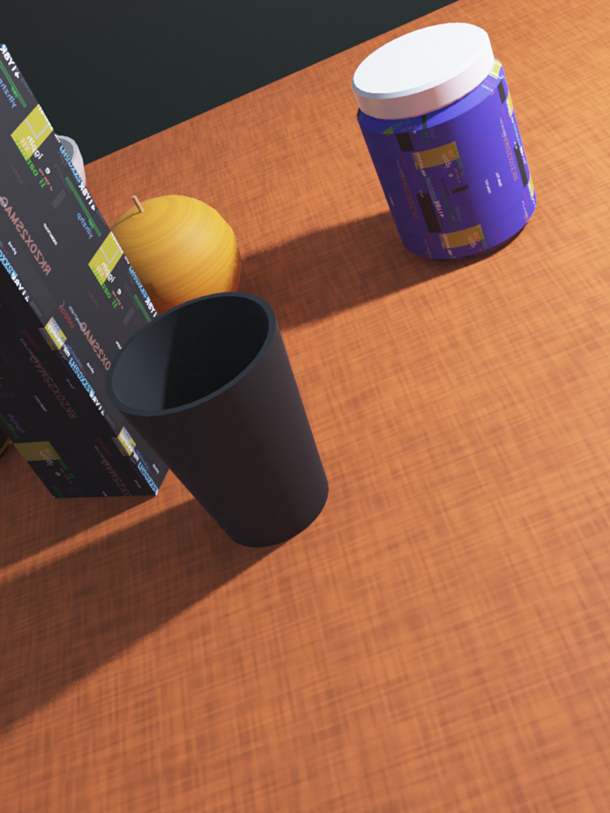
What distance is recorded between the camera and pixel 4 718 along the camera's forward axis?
1.454 ft

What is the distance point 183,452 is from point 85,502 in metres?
0.14

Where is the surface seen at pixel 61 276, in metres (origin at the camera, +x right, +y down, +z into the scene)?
(-0.109, -0.058, 0.461)

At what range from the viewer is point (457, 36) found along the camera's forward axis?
0.53 m

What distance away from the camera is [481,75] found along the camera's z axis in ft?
1.68

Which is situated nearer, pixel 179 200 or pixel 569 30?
pixel 179 200

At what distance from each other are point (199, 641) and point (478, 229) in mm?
265

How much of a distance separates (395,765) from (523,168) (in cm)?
33.0

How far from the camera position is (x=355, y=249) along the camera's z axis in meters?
0.62

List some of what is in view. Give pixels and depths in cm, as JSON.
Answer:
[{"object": "jar", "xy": [445, 141], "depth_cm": 51.9}]

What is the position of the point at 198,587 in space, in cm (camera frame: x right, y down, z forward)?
(-4.7, 8.1, 45.9)

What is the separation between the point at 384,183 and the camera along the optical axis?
559mm

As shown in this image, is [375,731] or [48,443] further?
[48,443]

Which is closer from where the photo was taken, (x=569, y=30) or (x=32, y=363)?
(x=32, y=363)

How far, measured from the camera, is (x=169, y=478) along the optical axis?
0.52m

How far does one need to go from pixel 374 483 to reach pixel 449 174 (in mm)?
173

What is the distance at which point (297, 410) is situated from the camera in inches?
17.12

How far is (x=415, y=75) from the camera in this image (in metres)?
0.52
